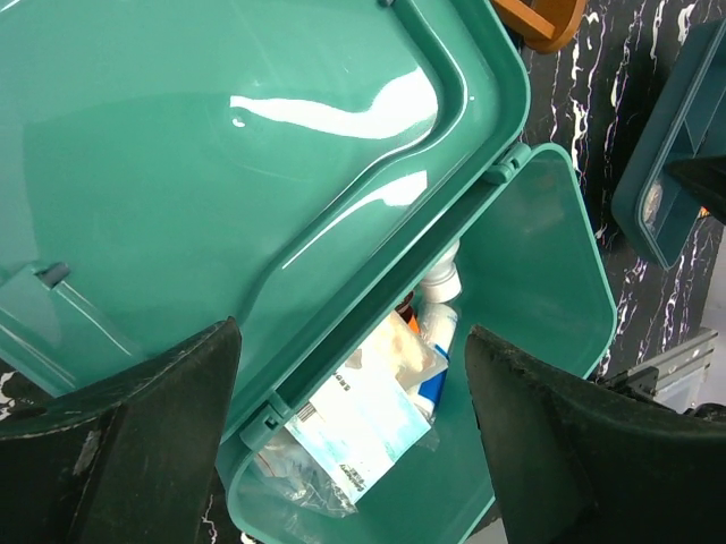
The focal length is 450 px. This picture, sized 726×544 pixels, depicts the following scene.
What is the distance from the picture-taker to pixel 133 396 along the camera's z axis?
8.4 cm

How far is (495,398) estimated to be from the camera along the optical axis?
0.378 feet

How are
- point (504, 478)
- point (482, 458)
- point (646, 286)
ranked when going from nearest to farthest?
point (504, 478)
point (482, 458)
point (646, 286)

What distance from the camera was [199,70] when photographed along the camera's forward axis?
0.159 metres

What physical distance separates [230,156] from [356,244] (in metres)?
0.060

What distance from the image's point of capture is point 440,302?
0.318m

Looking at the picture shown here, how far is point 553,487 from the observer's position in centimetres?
8.2

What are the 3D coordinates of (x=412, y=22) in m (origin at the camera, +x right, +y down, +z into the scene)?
(0.024, -0.107, 0.187)

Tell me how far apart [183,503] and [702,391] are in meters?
0.924

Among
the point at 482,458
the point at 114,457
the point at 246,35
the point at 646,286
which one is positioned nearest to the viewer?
the point at 114,457

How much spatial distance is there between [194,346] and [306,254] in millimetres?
70

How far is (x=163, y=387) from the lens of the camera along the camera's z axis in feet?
0.301

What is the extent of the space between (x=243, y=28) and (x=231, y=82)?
0.020 metres

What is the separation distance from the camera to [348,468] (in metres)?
0.231

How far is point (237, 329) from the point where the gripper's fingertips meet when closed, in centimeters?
3.8

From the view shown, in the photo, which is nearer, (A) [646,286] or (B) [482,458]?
(B) [482,458]

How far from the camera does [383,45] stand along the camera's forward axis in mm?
187

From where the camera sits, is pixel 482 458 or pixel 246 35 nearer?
pixel 246 35

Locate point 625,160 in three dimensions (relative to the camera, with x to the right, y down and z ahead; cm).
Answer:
(28.4, -12.0, 46.2)

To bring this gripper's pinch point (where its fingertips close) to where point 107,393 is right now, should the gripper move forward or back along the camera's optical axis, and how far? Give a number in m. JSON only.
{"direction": "back", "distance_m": 0.064}

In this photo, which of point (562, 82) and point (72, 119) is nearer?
point (72, 119)

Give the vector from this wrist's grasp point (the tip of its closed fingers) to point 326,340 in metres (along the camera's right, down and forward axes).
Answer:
(-0.009, 0.006, 0.022)

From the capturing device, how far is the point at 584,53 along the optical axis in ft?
1.262

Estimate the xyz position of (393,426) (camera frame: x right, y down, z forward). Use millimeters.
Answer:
(20, 81, 238)

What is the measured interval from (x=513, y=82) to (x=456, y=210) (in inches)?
2.54

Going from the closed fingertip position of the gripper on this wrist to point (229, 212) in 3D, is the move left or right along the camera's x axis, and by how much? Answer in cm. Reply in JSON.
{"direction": "left", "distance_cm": 4.8}

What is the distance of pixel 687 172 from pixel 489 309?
271mm
